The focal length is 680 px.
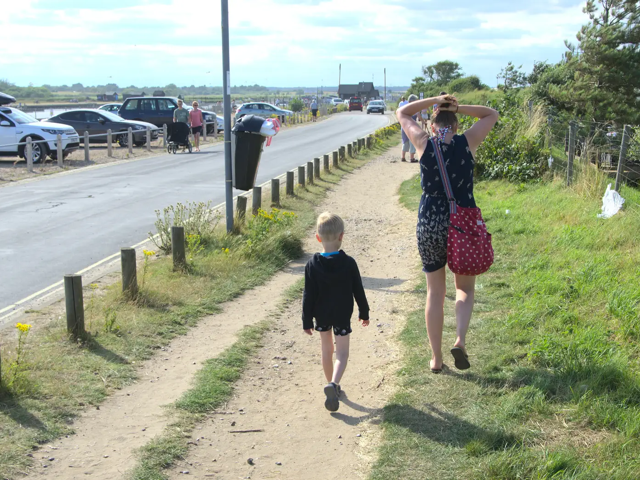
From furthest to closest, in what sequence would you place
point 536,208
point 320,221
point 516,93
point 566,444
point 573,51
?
point 516,93
point 573,51
point 536,208
point 320,221
point 566,444

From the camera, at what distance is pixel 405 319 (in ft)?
21.9

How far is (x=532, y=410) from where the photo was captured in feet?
13.7

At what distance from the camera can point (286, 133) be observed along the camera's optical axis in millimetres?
37878

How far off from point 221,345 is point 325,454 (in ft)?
7.31

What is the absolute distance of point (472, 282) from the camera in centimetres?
483

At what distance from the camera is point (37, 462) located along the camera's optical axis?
3.99m

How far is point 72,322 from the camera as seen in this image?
5.99 m

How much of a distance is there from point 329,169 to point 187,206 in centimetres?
677

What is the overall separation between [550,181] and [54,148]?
16.2 metres

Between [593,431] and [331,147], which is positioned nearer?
[593,431]

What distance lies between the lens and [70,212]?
13329 millimetres

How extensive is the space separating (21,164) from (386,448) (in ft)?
68.5

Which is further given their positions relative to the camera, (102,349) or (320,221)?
(102,349)

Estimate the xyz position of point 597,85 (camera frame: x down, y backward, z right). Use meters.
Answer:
(-5.30, -23.34, 9.55)

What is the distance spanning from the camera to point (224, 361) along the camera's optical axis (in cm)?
567

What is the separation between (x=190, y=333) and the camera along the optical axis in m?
6.51

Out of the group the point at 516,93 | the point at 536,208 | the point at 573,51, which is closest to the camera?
the point at 536,208

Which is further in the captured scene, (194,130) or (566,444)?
(194,130)

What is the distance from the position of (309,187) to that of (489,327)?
1060 cm

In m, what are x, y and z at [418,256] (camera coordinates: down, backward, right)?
(0.22, -9.52, 1.38)

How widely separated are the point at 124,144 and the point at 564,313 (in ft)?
83.8

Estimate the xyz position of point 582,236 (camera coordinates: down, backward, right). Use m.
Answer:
(-0.04, -8.33, 3.22)
